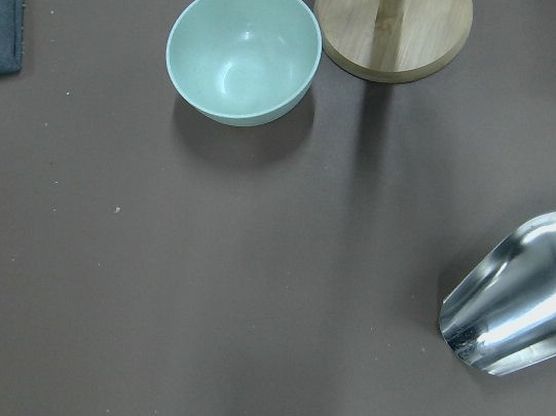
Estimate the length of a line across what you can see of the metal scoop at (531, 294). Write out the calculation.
Real size ≈ 9.3 cm
Opposite edges: (508, 235), (555, 355)
Size in the image = √((555 − 508)² + (355 − 235)²) = 129 px
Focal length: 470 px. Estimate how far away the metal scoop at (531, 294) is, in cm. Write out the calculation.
Depth = focal length × real size ÷ size in the image = 470 × 9.3 ÷ 129 = 33.9 cm
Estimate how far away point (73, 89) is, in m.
0.47
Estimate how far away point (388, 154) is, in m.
0.43
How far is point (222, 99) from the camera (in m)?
0.44
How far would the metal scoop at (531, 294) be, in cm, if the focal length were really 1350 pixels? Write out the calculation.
Depth = focal length × real size ÷ size in the image = 1350 × 9.3 ÷ 129 = 97.3 cm
